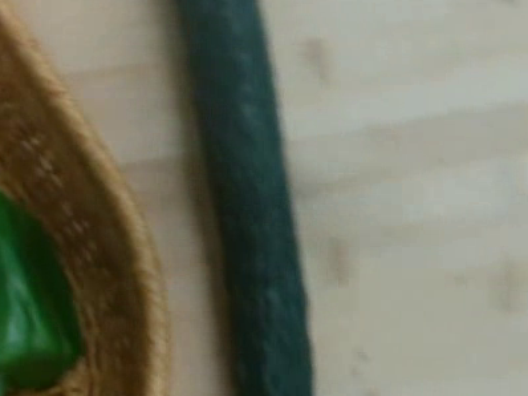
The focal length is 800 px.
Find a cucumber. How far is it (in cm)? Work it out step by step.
Pixel: (216, 0)
Edge pixels: (223, 249), (296, 238)
Size in pixels = √((296 - 223)² + (249 - 238)²) = 74 px
True size ≈ 3.2 cm
Distance from the camera = focal length · true size / size in pixels = 800 · 3.2 / 74 = 34.6 cm
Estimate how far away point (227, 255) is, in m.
0.354
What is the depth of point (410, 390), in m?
0.331
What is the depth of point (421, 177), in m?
0.352
